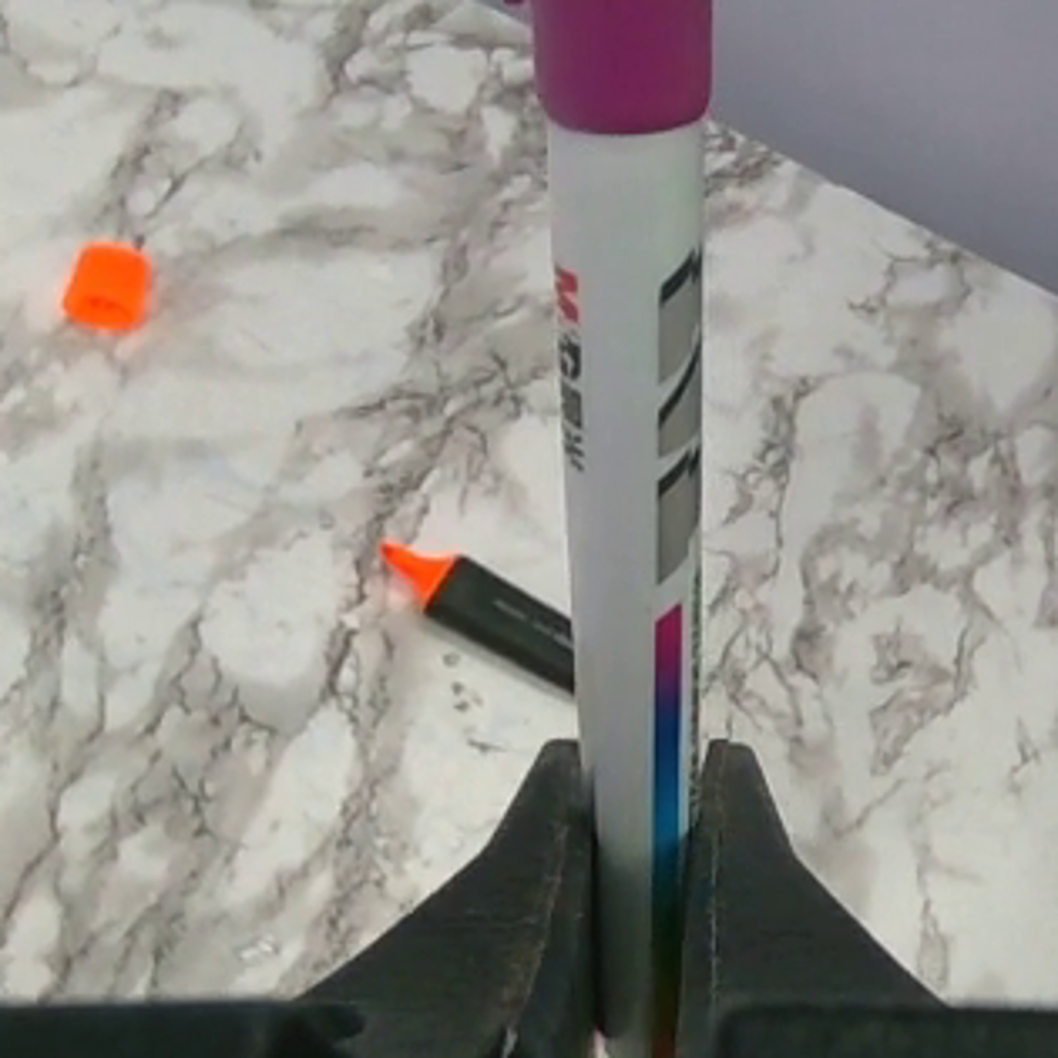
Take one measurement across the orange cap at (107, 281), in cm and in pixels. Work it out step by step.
True span ≈ 3.4 cm
Edges: (100, 327), (114, 244)
Span in pixels = √((114 - 100)² + (327 - 244)²) = 84 px
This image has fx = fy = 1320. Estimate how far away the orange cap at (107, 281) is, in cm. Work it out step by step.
Depth = focal length · true span / span in pixels = 1320 · 3.4 / 84 = 53.4 cm
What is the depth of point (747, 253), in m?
0.648
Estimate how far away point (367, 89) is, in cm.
63.1
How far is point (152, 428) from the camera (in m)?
0.486
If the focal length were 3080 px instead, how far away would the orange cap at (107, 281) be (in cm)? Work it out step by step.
Depth = focal length · true span / span in pixels = 3080 · 3.4 / 84 = 124.7 cm
